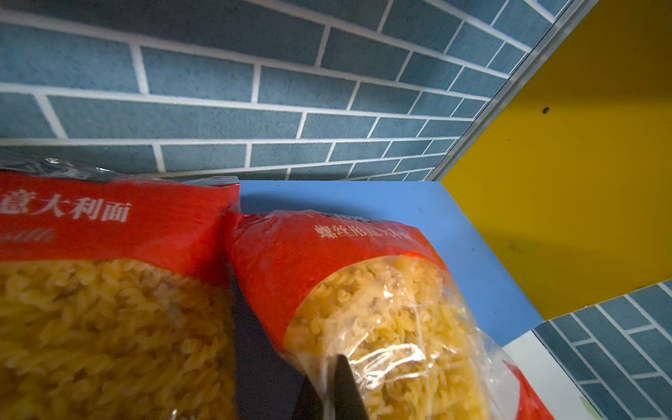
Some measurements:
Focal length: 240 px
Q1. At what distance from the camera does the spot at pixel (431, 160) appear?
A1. 554mm.

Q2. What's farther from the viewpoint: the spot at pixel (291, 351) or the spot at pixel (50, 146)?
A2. The spot at pixel (50, 146).

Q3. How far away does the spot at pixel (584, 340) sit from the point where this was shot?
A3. 444mm.

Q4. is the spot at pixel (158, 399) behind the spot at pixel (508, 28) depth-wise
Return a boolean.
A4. False

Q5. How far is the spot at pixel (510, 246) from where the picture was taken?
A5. 281mm.

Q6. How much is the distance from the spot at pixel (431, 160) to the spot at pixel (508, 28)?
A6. 243mm.

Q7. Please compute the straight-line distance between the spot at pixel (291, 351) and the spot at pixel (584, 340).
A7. 625mm.

